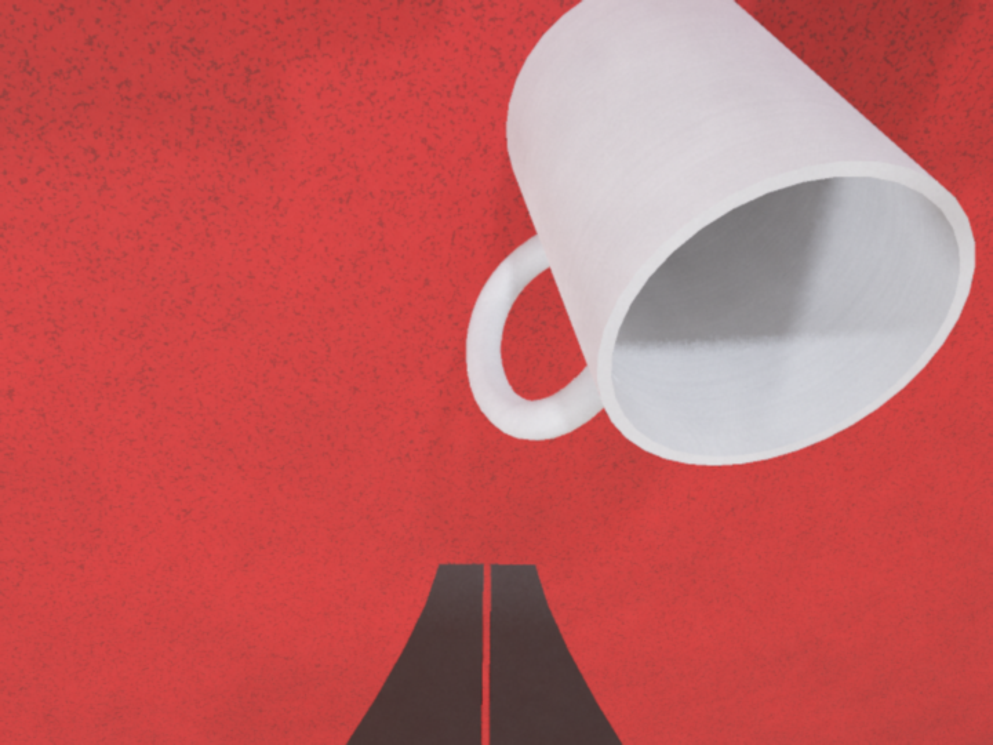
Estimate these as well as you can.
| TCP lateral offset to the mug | Right: 0.08 m. |
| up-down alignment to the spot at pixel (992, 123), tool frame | Up: 0.03 m. |
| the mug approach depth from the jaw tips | 0.14 m. |
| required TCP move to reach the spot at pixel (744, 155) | Right: 0.05 m / up: 0.04 m / forward: 0.07 m. |
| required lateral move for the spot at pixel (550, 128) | Right. |
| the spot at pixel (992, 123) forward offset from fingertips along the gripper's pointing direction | 0.20 m. |
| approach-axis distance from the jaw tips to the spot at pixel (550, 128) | 0.13 m. |
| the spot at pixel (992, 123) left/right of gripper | Right. |
